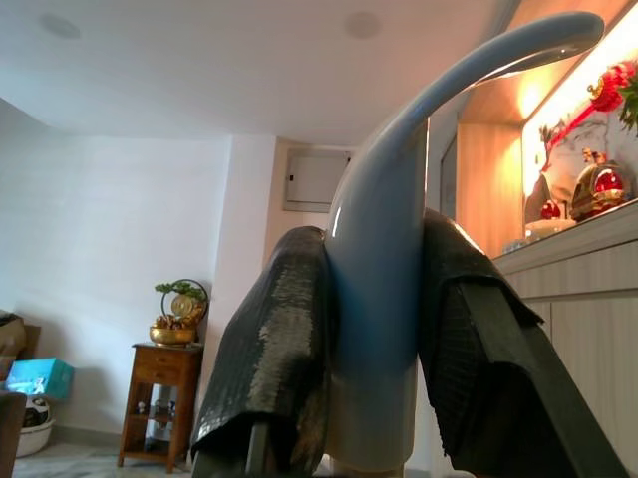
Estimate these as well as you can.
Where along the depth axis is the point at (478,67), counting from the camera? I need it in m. That's 0.068 m.
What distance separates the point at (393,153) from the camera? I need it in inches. 2.9 in or so.
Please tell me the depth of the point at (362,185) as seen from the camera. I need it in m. 0.076 m or so.
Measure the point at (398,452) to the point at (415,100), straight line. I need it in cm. About 7.5 cm apart.
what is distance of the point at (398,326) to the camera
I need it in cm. Approximately 7.8 cm.
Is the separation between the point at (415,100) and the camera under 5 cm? No
